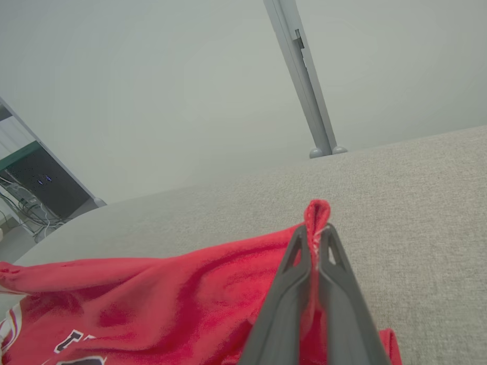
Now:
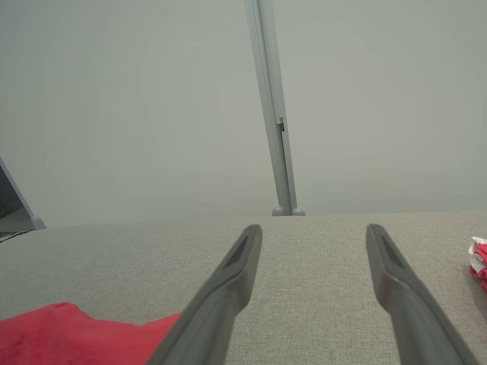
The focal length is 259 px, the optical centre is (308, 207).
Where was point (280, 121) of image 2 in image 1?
[297, 35]
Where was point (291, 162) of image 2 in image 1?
[320, 87]
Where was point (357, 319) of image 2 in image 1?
[428, 310]
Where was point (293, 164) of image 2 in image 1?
[322, 90]
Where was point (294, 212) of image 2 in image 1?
[334, 151]
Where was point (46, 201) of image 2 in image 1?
[99, 179]
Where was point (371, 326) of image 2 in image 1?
[455, 324]
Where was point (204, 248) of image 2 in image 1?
[218, 212]
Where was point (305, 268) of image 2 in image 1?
[341, 228]
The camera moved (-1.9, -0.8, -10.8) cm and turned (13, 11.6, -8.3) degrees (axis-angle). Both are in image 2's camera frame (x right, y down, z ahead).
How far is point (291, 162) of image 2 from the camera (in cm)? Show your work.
Match in image 1: (320, 87)
Lens distortion: small
Corrected for the turn = (320, 87) rotated by (-13, -11.6, 8.3) degrees = (280, 151)
Parallax in x = 280 − 291 = -11 px
Pixels from centre = 280 − 308 = -28 px
Depth = (focal length × move right − pixels from centre × move ahead) / parallax = (259 × (-1.9) − (-28) × (-10.8)) / (-11) = (-492.1 − 302.4) / (-11) = -794.5 / (-11) = 72.2 cm
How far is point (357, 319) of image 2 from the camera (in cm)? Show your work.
Match in image 1: (428, 310)
Lens distortion: small
Corrected for the turn = (428, 310) rotated by (-13, -11.6, 8.3) degrees = (359, 390)
Parallax in y = 390 − 319 = 71 px
Pixels from centre = 390 − 207 = 183 px
Depth = (focal length × move down − pixels from centre × move ahead) / parallax = (259 × (-0.8) − 183 × (-10.8)) / 71 = (-207.2 − (-1976.4)) / 71 = 1769.2 / 71 = 24.9 cm
